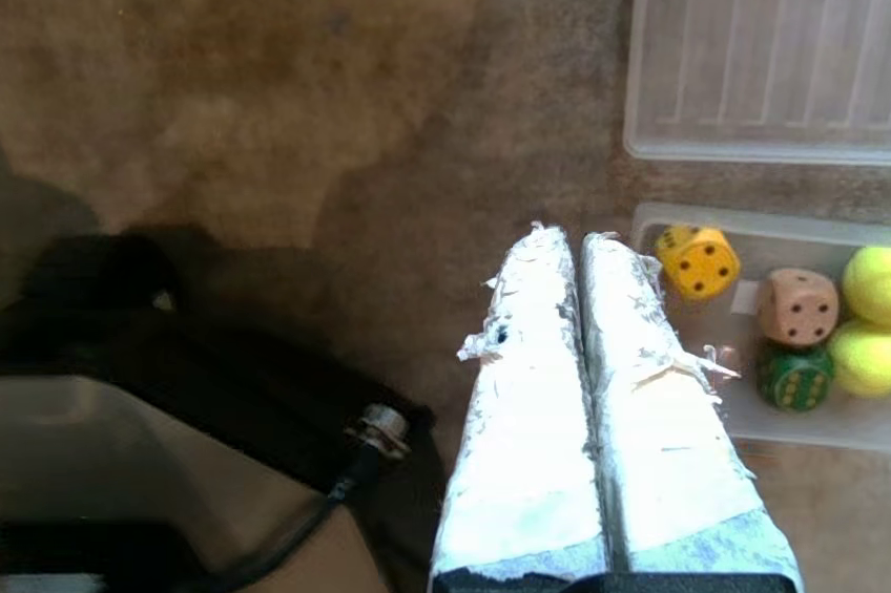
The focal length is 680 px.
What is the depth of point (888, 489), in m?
0.676
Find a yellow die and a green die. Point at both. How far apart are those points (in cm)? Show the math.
Yellow die: at (697, 256), depth: about 51.6 cm
Green die: at (794, 372), depth: about 55.9 cm
Offset across the image: about 13.2 cm
Depth offset = 55.9 - 51.6 = 4.3 cm
Distance = sqrt(offset across the image^2 + depth offset^2) = sqrt(13.2^2 + 4.3^2) = 13.9 cm
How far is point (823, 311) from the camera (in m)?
0.537
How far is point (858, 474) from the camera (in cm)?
66.8
